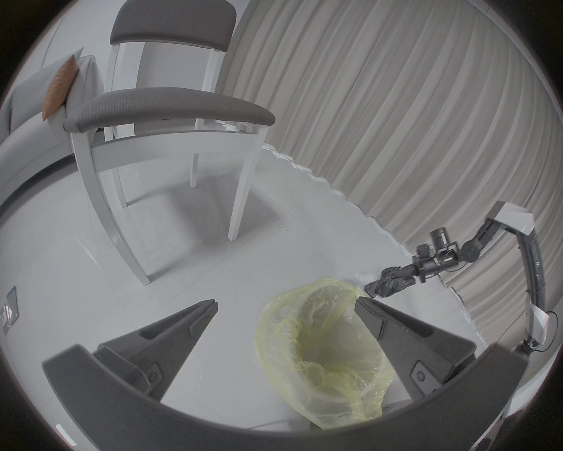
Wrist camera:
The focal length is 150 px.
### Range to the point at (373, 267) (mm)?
about 780 millimetres

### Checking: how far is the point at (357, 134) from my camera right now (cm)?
about 101.3 centimetres

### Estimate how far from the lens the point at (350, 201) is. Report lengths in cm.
about 125.6 centimetres

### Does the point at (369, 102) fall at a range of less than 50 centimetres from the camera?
no

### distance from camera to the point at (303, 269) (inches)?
about 23.6 inches

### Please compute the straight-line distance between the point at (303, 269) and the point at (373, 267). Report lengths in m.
about 0.487 metres

